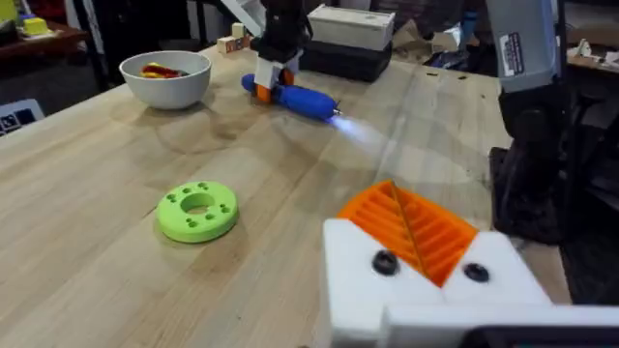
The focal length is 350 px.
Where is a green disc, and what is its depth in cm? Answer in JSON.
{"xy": [196, 208], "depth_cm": 41.7}
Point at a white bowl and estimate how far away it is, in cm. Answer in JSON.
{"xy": [168, 93], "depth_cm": 57.6}
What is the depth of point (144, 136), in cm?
55.2
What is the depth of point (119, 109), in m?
0.622
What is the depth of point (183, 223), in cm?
37.2
